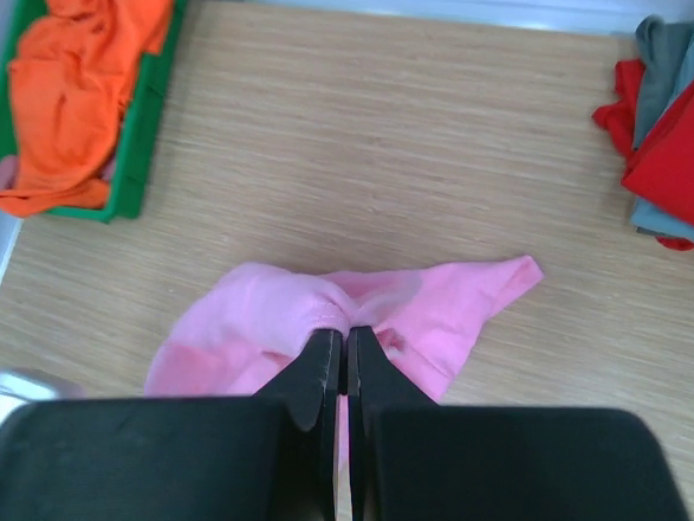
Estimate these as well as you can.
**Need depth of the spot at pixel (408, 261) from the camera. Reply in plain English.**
The spot at pixel (408, 261) appears at a camera distance of 510 mm.

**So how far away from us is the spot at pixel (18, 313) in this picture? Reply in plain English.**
Relative to the camera, the spot at pixel (18, 313) sits at a depth of 643 mm.

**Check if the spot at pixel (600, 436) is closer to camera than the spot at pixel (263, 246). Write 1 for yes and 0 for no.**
1

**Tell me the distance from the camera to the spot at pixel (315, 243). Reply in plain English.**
The camera sees the spot at pixel (315, 243) at a depth of 543 mm.

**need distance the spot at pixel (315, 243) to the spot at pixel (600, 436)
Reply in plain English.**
Straight-line distance, the spot at pixel (315, 243) to the spot at pixel (600, 436): 514 mm.

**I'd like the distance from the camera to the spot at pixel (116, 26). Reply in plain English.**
The distance from the camera to the spot at pixel (116, 26) is 594 mm.

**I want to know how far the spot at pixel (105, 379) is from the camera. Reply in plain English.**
The spot at pixel (105, 379) is at a depth of 589 mm.

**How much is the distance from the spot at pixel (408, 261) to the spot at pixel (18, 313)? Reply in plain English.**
The distance of the spot at pixel (408, 261) from the spot at pixel (18, 313) is about 546 mm.

